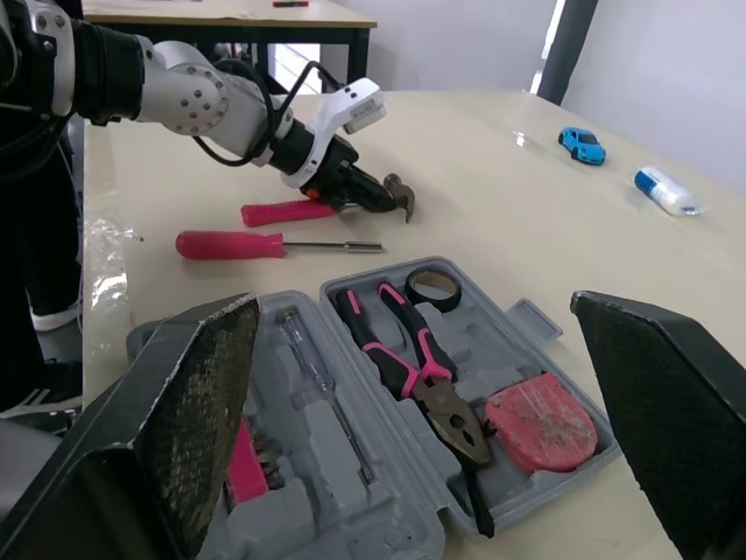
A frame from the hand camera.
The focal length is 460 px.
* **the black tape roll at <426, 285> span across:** 0.044 meters
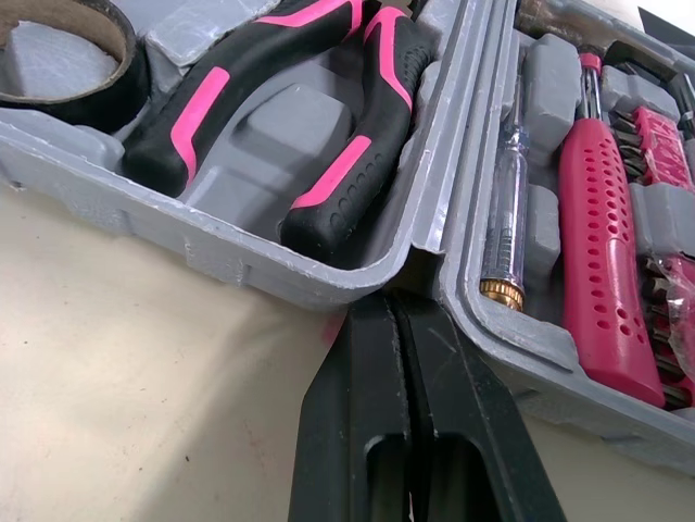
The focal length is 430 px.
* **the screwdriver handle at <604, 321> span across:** 0.017 meters
